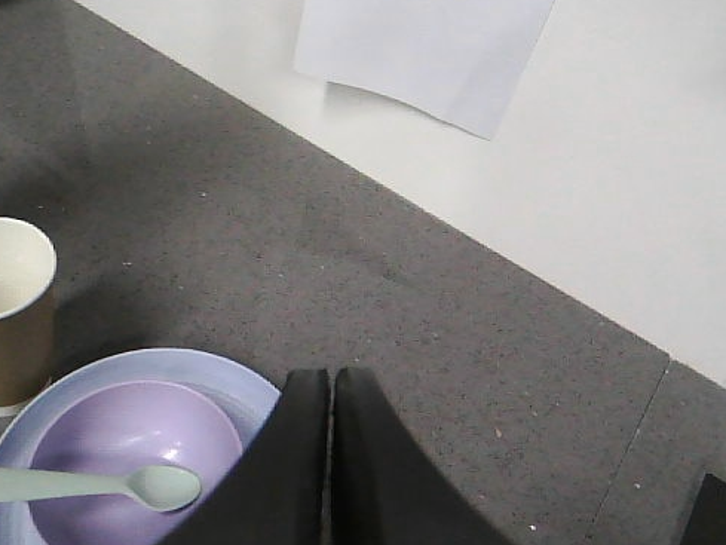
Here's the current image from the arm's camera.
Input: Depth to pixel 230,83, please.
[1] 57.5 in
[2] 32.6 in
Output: 2
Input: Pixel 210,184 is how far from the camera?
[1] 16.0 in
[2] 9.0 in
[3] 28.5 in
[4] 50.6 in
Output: 3
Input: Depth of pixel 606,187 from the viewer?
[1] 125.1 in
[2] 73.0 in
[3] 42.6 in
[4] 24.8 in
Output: 4
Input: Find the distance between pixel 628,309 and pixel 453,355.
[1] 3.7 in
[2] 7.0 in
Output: 2
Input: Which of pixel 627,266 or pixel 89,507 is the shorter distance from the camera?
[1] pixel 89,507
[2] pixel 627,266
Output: 1
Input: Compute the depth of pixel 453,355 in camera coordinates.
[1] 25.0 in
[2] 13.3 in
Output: 1
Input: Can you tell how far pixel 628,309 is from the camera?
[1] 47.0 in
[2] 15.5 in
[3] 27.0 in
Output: 3
